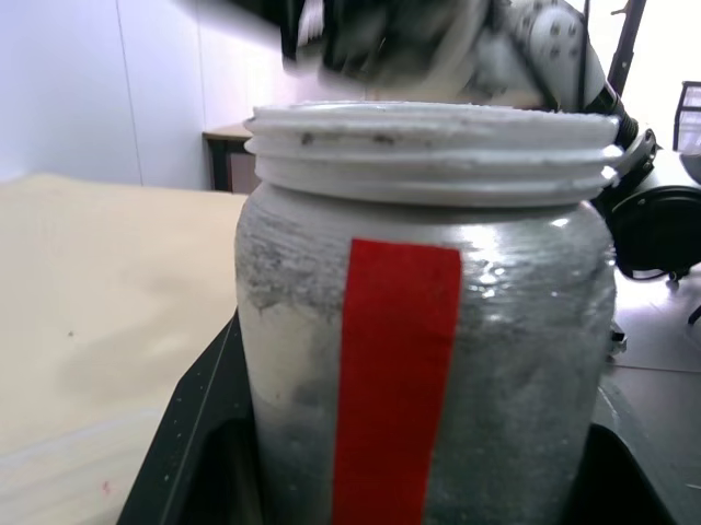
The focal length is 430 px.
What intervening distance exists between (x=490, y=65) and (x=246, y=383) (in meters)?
0.21

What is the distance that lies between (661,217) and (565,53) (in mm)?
124

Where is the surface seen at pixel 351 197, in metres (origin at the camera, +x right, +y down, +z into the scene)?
(0.000, -0.009, 0.058)

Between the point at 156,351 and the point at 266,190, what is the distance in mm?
342

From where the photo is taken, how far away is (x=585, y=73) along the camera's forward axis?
241 millimetres

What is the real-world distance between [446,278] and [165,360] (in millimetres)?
343

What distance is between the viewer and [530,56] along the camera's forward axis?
0.22 m

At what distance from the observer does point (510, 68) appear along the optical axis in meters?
0.22

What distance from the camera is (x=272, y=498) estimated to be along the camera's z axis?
0.06 metres

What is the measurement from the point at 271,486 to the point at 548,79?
9.64 inches

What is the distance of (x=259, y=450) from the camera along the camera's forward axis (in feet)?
0.21

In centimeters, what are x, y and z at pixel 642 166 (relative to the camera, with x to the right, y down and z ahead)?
(18.5, -6.1, 27.2)

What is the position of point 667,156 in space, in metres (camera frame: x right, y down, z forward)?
(0.220, -0.074, 0.297)

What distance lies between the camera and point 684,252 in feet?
0.91

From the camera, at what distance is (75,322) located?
0.40 metres

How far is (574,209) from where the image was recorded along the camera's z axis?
0.06 meters

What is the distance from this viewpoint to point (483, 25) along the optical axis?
0.20 m
